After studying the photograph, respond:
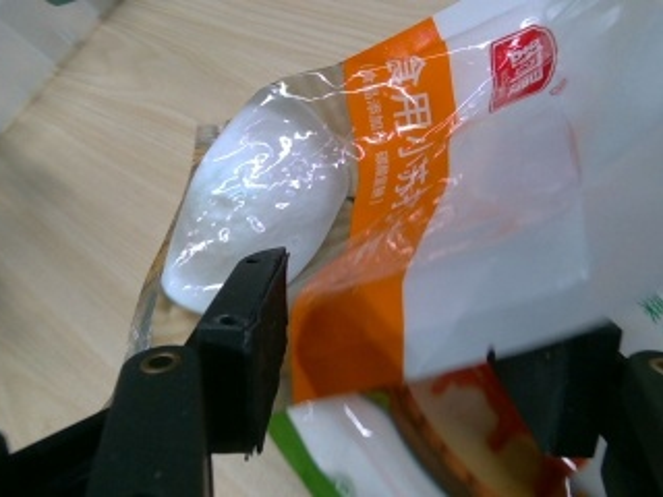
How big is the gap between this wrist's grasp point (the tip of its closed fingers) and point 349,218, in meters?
0.039

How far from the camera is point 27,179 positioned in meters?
0.279

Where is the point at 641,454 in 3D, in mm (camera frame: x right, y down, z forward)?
(42, 28, 60)

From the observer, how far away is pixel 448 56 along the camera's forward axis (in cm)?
15.1

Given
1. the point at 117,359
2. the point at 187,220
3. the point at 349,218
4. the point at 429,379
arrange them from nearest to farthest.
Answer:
the point at 429,379 → the point at 349,218 → the point at 187,220 → the point at 117,359

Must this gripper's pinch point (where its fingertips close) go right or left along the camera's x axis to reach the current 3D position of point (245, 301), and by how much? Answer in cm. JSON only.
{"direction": "left", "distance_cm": 2.7}

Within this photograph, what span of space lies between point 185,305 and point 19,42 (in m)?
0.240

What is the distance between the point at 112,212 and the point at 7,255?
0.243ft

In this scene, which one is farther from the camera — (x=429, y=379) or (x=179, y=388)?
(x=429, y=379)

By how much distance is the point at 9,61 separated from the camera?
0.934 feet

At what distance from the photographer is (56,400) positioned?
0.675 ft

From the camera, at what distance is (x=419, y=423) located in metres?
0.103

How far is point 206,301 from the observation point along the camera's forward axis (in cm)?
15.8

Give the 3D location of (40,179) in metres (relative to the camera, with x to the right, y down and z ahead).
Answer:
(-0.176, -0.042, 0.274)

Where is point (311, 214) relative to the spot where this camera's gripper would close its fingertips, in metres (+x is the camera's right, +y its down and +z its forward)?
(-0.018, -0.020, 0.040)

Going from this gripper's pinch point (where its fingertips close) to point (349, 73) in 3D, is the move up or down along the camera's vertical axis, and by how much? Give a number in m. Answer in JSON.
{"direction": "up", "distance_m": 0.071}

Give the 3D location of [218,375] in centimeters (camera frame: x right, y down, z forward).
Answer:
(-1.8, 2.1, 7.3)

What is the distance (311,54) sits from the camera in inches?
9.14

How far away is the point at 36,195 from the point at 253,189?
182 mm

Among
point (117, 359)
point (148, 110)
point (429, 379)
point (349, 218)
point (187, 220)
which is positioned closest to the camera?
point (429, 379)

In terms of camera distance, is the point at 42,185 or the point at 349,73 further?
the point at 42,185

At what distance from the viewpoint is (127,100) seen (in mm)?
274

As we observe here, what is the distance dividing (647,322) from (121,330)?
7.97 inches

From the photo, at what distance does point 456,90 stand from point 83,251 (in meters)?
0.200

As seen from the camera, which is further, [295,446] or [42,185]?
[42,185]

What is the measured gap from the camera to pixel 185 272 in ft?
0.546

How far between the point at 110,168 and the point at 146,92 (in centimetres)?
5.3
